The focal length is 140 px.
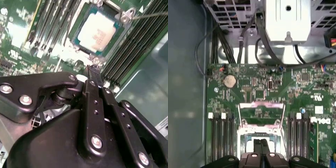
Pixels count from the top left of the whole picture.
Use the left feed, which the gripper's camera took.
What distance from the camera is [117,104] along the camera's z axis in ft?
0.401

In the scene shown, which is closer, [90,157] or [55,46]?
[90,157]

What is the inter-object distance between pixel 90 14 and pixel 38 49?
0.085 meters

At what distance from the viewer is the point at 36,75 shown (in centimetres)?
9.4

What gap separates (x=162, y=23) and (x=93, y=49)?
4.06 inches

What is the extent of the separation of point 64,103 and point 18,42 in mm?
142

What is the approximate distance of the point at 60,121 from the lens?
74 millimetres

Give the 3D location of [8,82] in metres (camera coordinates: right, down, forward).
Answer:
(-0.041, -0.001, 0.075)

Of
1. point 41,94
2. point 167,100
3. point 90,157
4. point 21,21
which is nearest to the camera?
point 90,157

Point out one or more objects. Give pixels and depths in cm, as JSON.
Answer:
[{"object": "cpu", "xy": [97, 31], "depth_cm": 19.0}]

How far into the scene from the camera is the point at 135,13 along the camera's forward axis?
18.8 cm

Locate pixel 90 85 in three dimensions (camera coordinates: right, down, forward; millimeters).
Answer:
(5, 1, 119)

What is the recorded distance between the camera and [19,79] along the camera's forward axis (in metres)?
0.081

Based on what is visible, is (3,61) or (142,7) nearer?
(142,7)

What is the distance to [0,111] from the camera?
2.63 inches

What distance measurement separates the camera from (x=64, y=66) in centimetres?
22.6

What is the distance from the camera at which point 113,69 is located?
231 millimetres

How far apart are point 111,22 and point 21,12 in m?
0.121
